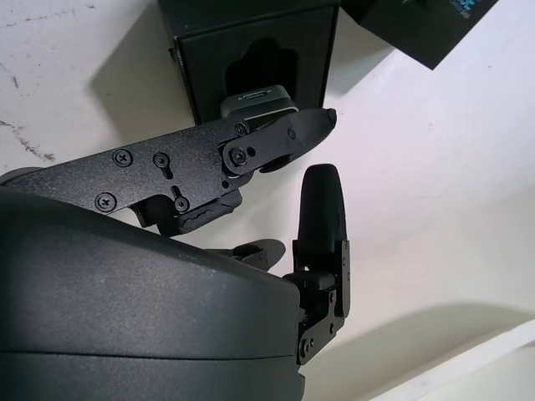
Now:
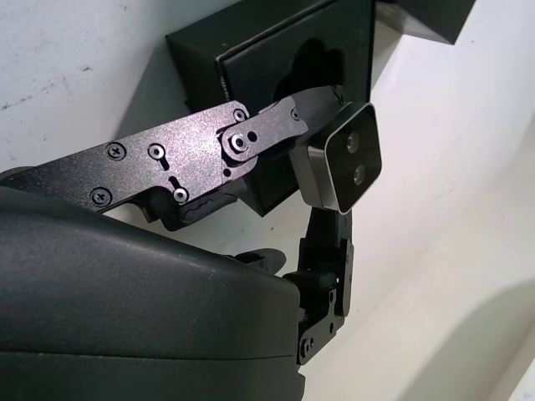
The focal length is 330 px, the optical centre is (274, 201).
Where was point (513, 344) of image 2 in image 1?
[442, 345]
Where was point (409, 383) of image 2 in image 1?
[340, 340]
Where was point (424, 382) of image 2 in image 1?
[353, 344]
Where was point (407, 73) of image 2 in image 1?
[401, 78]
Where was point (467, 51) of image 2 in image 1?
[480, 74]
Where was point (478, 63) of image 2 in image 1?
[493, 88]
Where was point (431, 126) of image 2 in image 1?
[423, 132]
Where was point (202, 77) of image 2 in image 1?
[172, 42]
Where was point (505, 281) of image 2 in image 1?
[463, 294]
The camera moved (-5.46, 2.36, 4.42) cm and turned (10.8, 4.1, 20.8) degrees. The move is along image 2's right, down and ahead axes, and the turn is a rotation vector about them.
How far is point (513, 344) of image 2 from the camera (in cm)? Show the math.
In image 1: (442, 345)
Lens distortion: small
Corrected for the turn = (442, 345) rotated by (-10.8, -4.1, -20.8) degrees = (479, 346)
Parallax in x = 479 − 513 = -34 px
Pixels from centre = 479 − 274 = 205 px
Depth = (focal length × move right − pixels from centre × move ahead) / parallax = (330 × (-5.46) − 205 × 4.42) / (-34) = (-1801.8 − 906.1) / (-34) = -2707.9 / (-34) = 79.6 cm
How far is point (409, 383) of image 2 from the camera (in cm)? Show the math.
In image 1: (340, 340)
Lens distortion: small
Corrected for the turn = (340, 340) rotated by (-10.8, -4.1, -20.8) degrees = (381, 383)
Parallax in x = 381 − 409 = -28 px
Pixels from centre = 381 − 274 = 107 px
Depth = (focal length × move right − pixels from centre × move ahead) / parallax = (330 × (-5.46) − 107 × 4.42) / (-28) = (-1801.8 − 472.94) / (-28) = -2274.74 / (-28) = 81.2 cm
